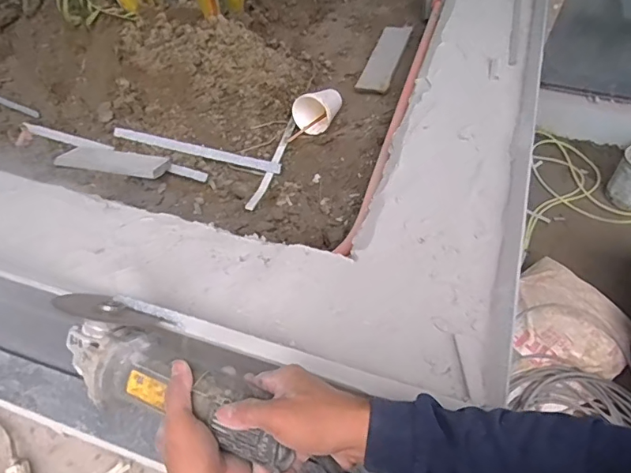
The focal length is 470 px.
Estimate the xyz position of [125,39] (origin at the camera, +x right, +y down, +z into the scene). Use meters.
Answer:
(-0.374, -0.389, 0.940)

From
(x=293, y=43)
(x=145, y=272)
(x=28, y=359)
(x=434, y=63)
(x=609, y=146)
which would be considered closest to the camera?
(x=145, y=272)

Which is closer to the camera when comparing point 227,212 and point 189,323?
point 189,323

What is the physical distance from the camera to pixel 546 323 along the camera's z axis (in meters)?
1.397

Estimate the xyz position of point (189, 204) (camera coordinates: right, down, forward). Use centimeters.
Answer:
(-23.0, -6.0, 87.3)

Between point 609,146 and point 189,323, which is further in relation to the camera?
point 609,146

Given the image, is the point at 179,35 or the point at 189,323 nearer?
the point at 189,323

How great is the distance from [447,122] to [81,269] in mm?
565

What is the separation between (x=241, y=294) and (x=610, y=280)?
1.640 metres

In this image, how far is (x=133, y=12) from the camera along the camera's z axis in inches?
37.30

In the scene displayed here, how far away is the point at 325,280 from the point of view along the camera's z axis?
57.5 cm

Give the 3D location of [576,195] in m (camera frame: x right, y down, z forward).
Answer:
(1.085, -0.171, 1.909)

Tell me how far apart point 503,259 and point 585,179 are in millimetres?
1699

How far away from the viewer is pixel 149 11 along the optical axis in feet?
3.127

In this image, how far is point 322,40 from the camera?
1.161m

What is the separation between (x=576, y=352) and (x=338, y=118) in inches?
39.69

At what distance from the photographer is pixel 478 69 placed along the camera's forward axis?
2.714 ft

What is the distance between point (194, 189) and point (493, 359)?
24.28 inches

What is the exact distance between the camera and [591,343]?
1.379 metres

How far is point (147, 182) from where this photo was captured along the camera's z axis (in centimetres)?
87.7

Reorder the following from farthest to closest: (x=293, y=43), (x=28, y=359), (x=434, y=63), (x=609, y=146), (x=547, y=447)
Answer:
(x=609, y=146) > (x=293, y=43) > (x=28, y=359) > (x=434, y=63) > (x=547, y=447)

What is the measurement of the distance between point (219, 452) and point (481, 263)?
1.187 feet

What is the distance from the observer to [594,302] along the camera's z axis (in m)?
1.462
